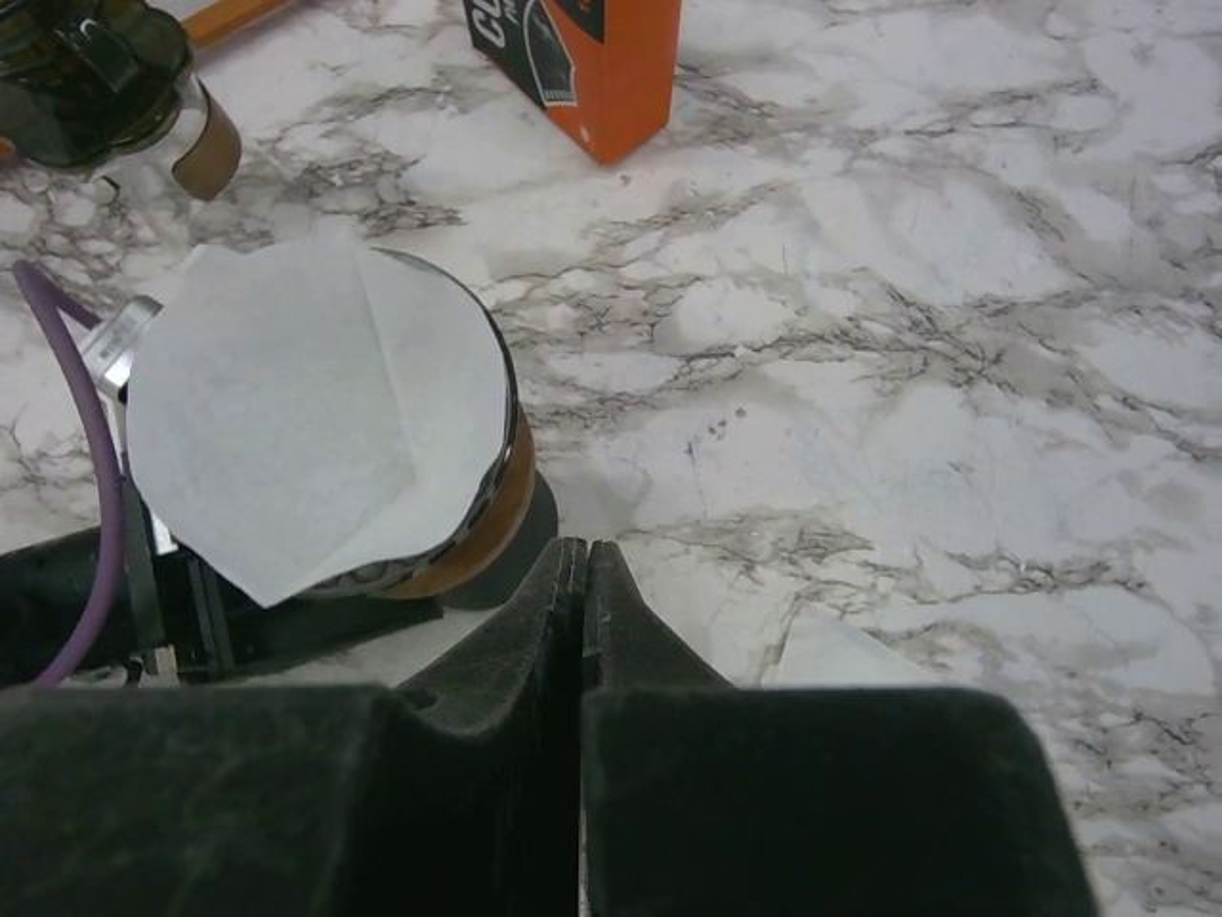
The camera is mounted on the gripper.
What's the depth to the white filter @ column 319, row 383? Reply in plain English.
The camera sees the white filter @ column 319, row 383 at a depth of 20.9 centimetres.
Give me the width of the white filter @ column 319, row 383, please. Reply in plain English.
In reality, the white filter @ column 319, row 383 is 10.7 centimetres wide.
